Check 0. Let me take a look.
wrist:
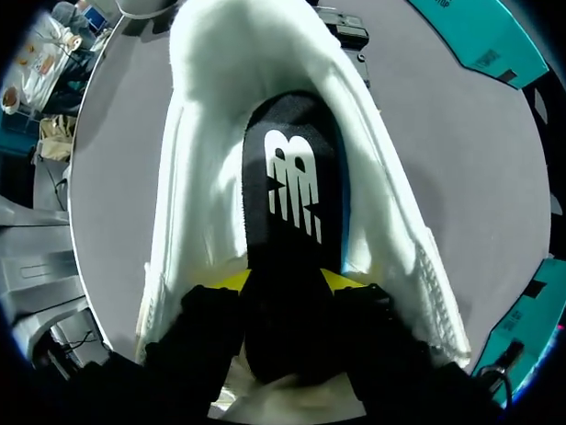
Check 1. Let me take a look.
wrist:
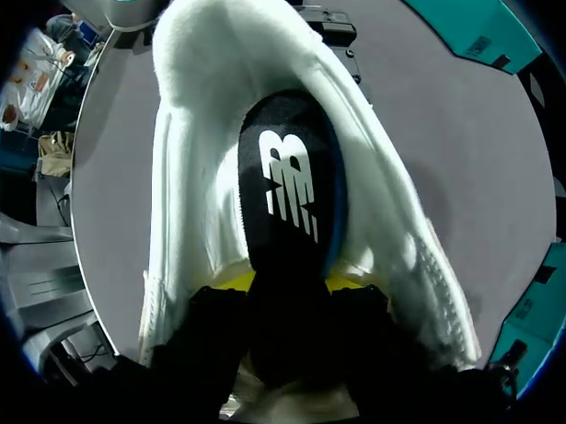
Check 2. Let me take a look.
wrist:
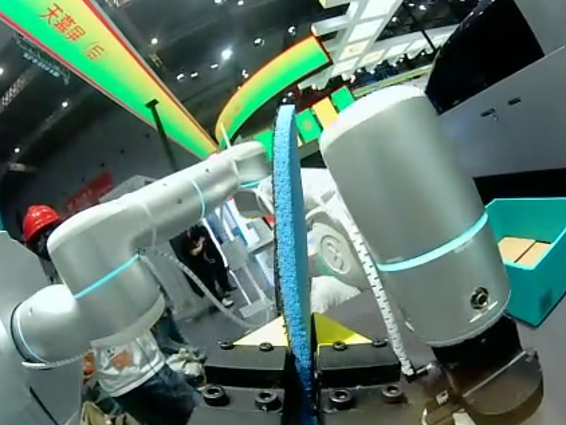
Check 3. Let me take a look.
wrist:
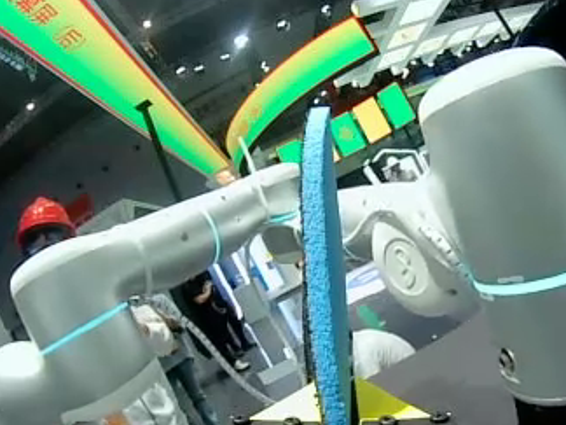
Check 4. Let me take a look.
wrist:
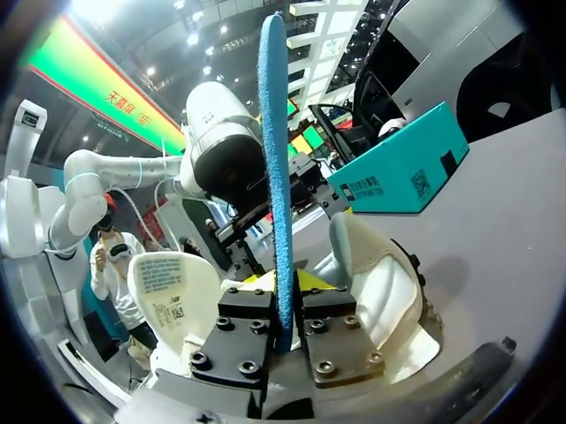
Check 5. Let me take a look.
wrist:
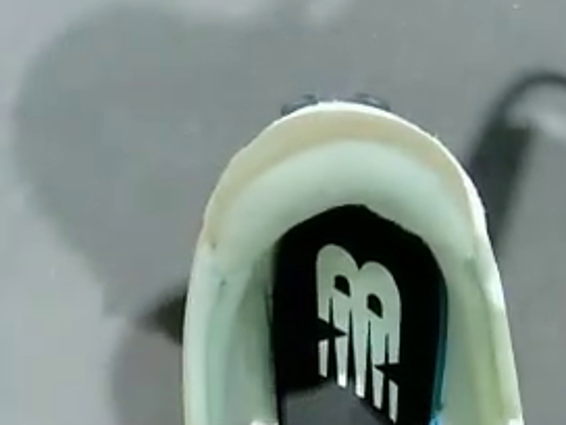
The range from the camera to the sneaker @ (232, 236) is 10 cm.
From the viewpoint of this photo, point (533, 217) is 18 cm away.
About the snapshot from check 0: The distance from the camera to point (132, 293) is 16 cm.
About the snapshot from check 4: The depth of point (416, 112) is 152 cm.
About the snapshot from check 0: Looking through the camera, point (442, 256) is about 13 cm away.
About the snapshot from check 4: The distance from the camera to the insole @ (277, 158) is 7 cm.
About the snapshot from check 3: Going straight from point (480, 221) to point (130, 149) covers 823 cm.
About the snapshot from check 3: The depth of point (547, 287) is 14 cm.
